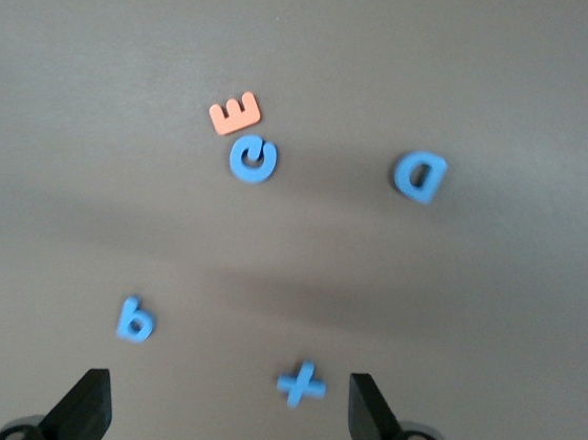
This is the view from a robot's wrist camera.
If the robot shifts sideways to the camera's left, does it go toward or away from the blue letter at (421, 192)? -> Away from.
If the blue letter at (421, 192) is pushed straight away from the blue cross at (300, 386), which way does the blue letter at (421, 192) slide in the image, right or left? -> Right.
